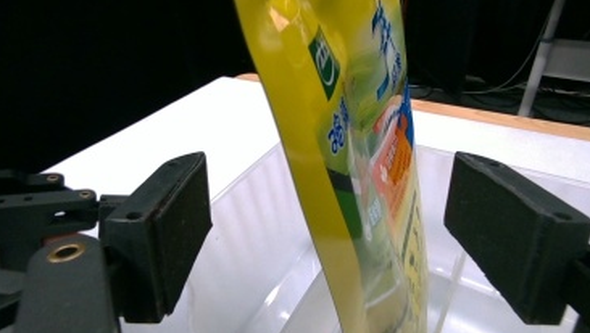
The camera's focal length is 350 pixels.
What is the depth value of pixel (181, 256)?

8 cm

What is the depth value of pixel (37, 160)?

103 cm

What is the depth value of pixel (54, 319)?

5 cm

